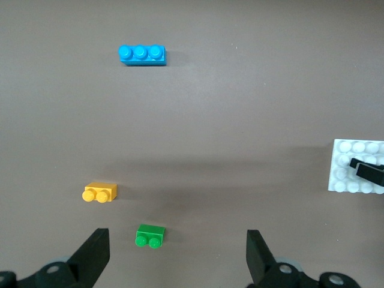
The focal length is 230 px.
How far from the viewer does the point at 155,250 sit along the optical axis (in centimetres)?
59.3

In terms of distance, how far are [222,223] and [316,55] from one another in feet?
1.49

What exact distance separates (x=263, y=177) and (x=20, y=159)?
0.59 meters

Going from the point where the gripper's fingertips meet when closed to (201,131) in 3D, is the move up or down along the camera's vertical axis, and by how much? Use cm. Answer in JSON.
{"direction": "up", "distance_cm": 9.9}

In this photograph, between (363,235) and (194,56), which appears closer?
(194,56)

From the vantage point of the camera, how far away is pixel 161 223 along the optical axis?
1.910 feet

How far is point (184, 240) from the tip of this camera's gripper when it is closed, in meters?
0.46

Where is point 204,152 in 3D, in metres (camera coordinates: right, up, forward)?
(0.025, -0.015, 0.557)

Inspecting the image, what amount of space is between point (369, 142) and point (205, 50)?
44.0 centimetres

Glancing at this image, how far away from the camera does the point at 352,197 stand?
569 mm

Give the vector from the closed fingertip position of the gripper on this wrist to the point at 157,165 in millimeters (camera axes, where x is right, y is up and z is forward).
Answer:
(-79, 16, 398)

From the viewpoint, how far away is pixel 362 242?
583mm

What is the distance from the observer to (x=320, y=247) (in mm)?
586

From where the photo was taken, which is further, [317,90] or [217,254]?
[217,254]

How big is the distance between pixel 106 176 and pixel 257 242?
50.5 centimetres

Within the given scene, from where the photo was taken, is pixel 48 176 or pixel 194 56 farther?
pixel 48 176

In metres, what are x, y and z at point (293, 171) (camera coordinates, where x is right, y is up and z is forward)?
(0.240, -0.060, 0.561)

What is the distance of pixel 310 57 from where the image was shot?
525 millimetres

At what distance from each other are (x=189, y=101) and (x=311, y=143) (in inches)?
12.09

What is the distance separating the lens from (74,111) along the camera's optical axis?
21.52 inches

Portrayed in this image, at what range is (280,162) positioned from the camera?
1.832 feet

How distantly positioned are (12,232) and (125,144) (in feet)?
1.24

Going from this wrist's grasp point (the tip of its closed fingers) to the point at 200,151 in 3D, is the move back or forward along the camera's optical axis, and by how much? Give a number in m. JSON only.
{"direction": "forward", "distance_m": 0.392}

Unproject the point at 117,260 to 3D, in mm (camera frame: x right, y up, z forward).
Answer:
(-198, -294, 598)

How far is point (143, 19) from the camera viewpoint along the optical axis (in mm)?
518
